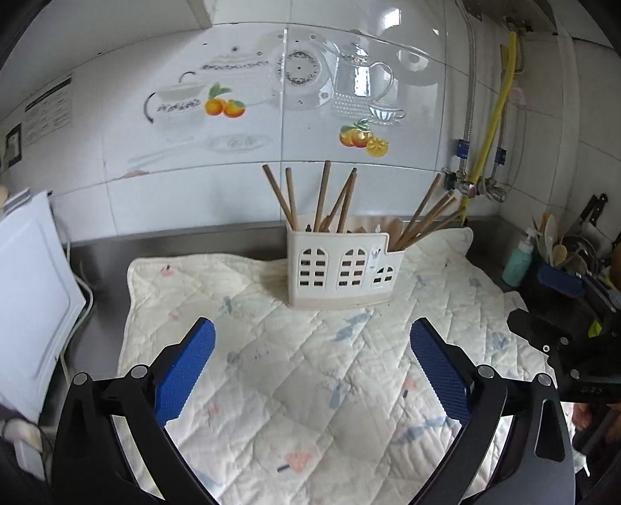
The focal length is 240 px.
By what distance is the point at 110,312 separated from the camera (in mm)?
350

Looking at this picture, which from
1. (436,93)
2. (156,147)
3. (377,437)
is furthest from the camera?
(436,93)

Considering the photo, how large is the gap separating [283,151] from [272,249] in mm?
175

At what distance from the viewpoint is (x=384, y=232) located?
0.420 m

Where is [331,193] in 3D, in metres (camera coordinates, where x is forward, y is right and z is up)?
(0.437, 0.038, 0.109)

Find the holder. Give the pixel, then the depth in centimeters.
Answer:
(342,269), 37.2 centimeters

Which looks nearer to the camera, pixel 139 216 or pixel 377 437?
pixel 377 437

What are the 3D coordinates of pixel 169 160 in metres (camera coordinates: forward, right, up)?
(0.333, -0.234, 0.151)

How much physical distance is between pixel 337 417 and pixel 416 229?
294 millimetres

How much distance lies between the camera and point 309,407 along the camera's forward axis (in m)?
0.249

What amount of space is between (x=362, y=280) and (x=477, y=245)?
1.490ft

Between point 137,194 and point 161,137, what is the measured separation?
109 mm

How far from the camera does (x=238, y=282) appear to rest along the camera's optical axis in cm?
43.1

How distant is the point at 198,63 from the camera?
0.264 metres

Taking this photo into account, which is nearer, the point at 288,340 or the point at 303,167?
the point at 288,340

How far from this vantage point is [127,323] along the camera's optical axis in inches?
12.75

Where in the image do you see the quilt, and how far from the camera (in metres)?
[271, 391], 0.265 metres

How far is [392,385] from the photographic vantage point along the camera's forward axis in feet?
0.906

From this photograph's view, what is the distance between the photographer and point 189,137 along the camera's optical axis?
0.325 meters
